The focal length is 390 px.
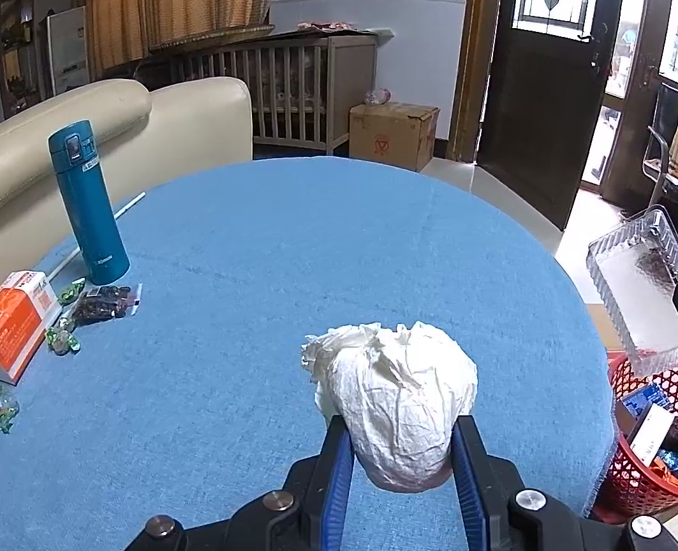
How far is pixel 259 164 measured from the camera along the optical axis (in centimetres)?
79.2

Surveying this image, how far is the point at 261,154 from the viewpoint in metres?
2.399

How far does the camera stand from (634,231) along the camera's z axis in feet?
0.482

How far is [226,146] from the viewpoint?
98.2 cm

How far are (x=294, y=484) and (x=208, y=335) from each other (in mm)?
335

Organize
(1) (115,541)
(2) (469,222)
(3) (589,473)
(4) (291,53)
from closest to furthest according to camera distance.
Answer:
(1) (115,541) → (3) (589,473) → (2) (469,222) → (4) (291,53)

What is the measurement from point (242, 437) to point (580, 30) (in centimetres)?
205.2

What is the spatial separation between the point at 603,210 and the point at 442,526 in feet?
8.180

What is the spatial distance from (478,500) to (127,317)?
455 millimetres

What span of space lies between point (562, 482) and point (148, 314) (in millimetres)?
459

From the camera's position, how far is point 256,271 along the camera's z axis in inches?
18.99

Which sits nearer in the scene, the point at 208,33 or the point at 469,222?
the point at 469,222

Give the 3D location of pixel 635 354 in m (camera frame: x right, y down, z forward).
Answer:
(0.144, 0.035, 0.149)

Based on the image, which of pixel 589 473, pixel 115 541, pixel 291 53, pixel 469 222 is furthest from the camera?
pixel 291 53

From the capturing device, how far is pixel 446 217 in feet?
1.941

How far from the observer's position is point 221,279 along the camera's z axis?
473 mm

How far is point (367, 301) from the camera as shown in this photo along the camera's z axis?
43.2 cm

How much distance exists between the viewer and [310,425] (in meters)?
0.306

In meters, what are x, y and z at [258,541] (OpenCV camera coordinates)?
(-0.018, 0.051, 0.063)

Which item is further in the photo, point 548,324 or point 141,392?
point 548,324

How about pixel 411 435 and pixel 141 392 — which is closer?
pixel 411 435

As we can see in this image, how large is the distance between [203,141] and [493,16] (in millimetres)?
2015

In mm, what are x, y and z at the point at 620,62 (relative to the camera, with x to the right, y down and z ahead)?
(1721, -1483, 1782)
